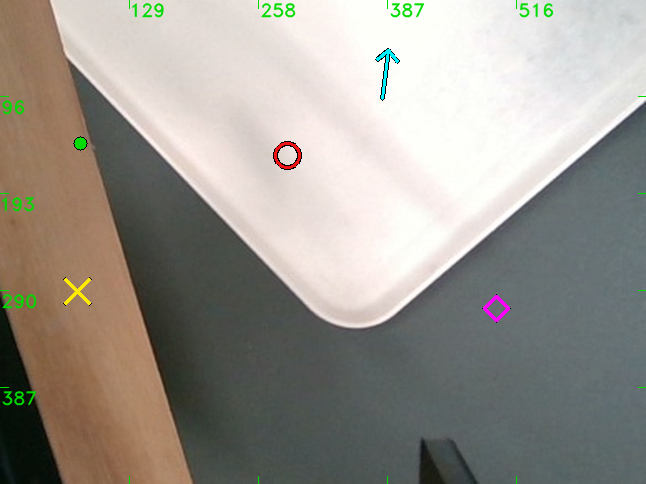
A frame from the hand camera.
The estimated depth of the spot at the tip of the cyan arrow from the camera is 13.1 inches.
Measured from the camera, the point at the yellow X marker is 7.3 inches away.
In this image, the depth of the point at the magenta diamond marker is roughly 14.1 inches.
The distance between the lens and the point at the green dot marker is 7.9 inches.
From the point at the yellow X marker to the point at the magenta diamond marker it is 9.5 inches.
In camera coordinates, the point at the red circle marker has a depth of 14.2 inches.
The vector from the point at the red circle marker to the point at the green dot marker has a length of 6.7 inches.
